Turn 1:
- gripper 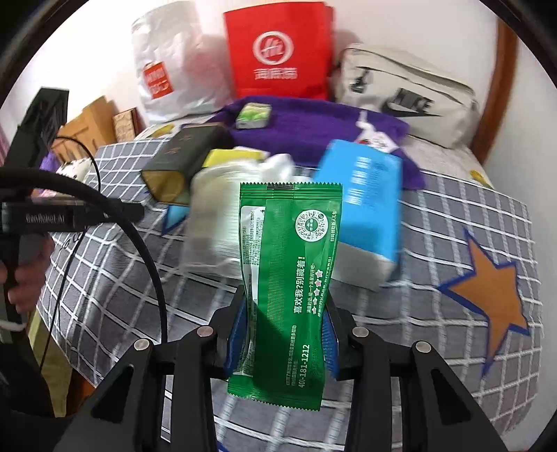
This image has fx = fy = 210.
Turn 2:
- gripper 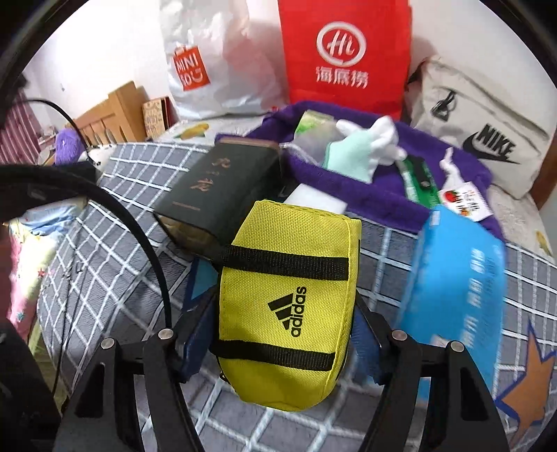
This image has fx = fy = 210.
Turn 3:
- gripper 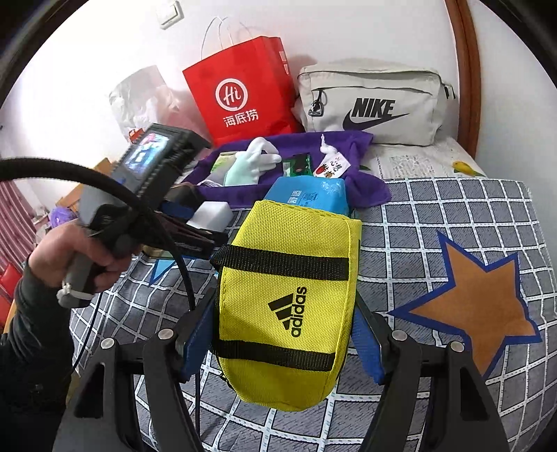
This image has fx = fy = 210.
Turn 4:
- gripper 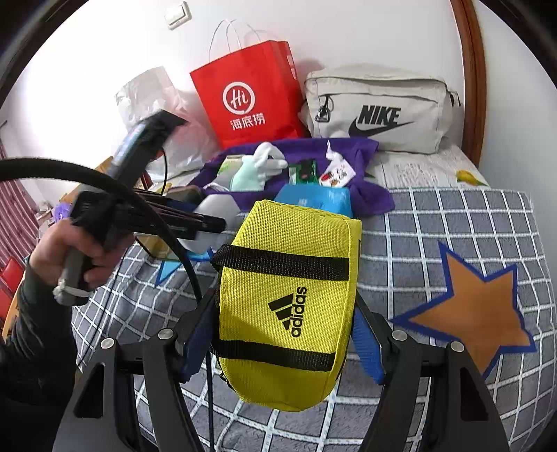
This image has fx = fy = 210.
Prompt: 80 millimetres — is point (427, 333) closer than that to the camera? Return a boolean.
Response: false

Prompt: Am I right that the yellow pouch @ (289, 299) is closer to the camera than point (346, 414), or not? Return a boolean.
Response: true

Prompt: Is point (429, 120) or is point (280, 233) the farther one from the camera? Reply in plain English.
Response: It would be point (429, 120).

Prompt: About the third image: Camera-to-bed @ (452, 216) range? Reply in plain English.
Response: Its depth is about 213 millimetres.

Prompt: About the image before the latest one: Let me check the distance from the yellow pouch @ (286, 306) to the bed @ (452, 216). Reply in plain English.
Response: 257 millimetres

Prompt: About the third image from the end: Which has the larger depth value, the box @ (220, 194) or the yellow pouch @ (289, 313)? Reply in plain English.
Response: The box, by depth.

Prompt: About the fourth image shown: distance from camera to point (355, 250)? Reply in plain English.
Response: Roughly 99 millimetres.

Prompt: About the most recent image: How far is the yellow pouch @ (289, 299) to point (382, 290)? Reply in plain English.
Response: Straight line: 147 millimetres.

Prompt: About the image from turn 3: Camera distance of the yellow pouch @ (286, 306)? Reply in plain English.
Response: Looks like 94 millimetres.

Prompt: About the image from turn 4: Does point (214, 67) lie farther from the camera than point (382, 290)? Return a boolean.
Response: true

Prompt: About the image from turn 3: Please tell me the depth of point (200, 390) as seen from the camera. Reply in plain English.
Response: Estimated at 159 millimetres.

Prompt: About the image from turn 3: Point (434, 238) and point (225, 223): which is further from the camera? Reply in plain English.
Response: That would be point (225, 223).

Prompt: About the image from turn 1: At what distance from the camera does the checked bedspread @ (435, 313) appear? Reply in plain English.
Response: Somewhere near 155 millimetres.

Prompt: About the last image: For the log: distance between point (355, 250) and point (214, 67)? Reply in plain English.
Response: I get 519 millimetres.

